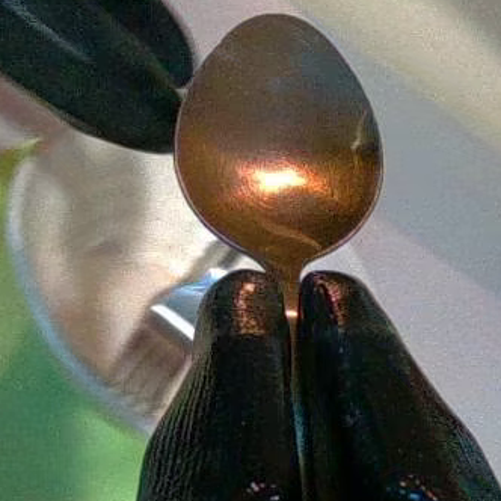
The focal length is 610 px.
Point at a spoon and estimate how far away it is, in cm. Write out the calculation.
Position in the image: (279, 141)
Endpoints: (227, 242), (381, 165)
Size in the image = sqrt((381 - 227)^2 + (242 - 165)^2) = 172 px
Actual size ≈ 3.6 cm
Depth = focal length * actual size / size in the image = 610 * 3.6 / 172 = 12.8 cm
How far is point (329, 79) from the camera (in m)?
0.127
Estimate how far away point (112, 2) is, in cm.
18.5
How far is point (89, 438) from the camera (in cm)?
21.7
